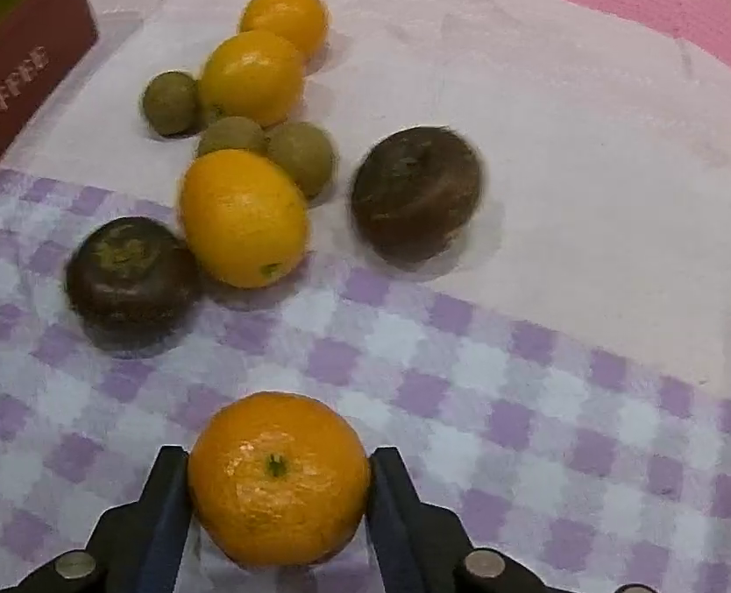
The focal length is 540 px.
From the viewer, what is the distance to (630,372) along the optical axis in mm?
148

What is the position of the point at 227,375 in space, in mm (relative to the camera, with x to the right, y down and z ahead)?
(-37, 21, 140)

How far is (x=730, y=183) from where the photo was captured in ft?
0.652

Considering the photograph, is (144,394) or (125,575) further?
(144,394)

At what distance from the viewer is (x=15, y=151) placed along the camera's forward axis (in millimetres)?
185

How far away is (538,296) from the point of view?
160 mm

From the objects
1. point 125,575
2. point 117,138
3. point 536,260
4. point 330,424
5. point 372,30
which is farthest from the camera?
point 372,30

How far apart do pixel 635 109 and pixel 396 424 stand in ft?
0.616

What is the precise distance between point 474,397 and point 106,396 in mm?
100

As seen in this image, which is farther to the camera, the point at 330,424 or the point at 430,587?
the point at 330,424

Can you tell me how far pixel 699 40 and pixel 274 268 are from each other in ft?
1.063

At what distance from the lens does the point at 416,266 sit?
0.163m

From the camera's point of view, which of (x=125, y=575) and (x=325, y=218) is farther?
(x=325, y=218)

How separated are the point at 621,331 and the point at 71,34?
265 millimetres

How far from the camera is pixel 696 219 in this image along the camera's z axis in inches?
7.27

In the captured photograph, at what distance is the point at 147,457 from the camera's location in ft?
0.411

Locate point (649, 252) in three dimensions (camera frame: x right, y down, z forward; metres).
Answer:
(0.102, -0.016, 0.173)

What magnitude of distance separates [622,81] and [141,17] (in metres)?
0.250

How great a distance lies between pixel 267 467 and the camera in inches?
3.84

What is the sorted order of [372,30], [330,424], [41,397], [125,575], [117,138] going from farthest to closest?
[372,30] > [117,138] > [41,397] > [330,424] > [125,575]

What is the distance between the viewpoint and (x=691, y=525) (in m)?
0.123

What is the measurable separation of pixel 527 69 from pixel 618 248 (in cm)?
10.3

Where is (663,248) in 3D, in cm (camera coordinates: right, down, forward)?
(11.0, -1.8, 17.5)
